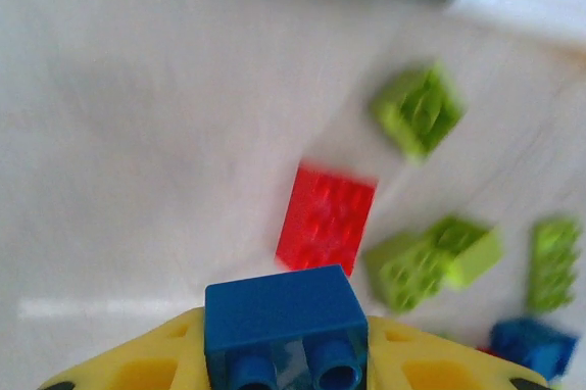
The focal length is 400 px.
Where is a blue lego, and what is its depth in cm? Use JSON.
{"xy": [287, 333], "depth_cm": 7.6}
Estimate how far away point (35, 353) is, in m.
0.16
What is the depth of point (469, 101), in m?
0.22
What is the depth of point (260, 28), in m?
0.17
